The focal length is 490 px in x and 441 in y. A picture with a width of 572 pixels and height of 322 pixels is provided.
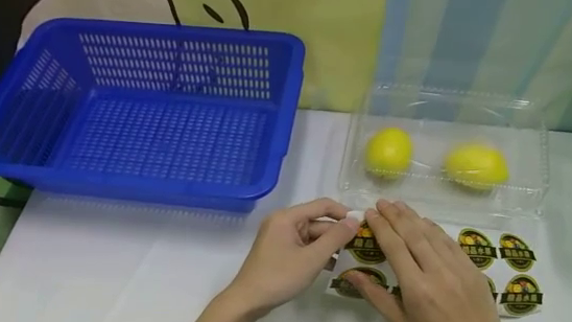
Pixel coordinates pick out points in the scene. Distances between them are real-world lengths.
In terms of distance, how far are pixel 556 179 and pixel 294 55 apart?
0.361m

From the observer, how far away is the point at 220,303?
0.378m

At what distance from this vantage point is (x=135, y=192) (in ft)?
1.997

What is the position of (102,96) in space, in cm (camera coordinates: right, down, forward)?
(-25.9, -9.9, 72.3)

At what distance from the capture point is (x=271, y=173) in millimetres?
496

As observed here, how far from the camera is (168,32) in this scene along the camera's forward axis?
2.168 ft

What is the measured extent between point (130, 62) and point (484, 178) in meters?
0.490

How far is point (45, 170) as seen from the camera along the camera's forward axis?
2.062ft

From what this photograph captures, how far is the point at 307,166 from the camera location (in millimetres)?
631

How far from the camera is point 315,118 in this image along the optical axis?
0.675m

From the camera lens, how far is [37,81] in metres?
0.636

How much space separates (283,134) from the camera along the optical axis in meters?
0.531

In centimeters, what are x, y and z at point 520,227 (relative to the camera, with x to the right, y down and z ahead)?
(27.7, 8.6, 56.7)

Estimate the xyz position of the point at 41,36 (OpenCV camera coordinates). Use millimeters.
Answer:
(-304, -169, 650)

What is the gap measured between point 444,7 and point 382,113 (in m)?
0.159
